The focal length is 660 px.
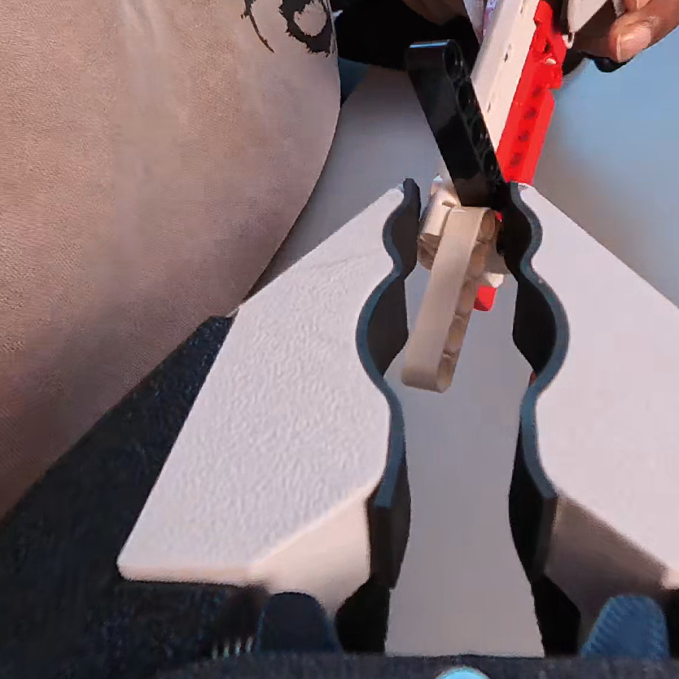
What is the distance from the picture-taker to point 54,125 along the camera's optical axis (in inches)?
9.29

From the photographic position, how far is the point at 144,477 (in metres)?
0.08

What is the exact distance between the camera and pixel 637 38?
204 mm

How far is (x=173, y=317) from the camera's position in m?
0.29

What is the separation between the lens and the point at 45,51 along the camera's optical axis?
0.23m

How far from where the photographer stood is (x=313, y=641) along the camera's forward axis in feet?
0.20

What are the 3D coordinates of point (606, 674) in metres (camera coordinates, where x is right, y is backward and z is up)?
(0.022, -0.053, -0.026)

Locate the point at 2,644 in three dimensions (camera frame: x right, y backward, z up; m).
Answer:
(-0.028, -0.068, -0.025)

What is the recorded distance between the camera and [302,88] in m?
0.35

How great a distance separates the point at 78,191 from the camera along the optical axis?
0.25 m

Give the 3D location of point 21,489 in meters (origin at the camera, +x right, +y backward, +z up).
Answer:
(-0.100, -0.251, -0.045)

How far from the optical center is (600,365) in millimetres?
83
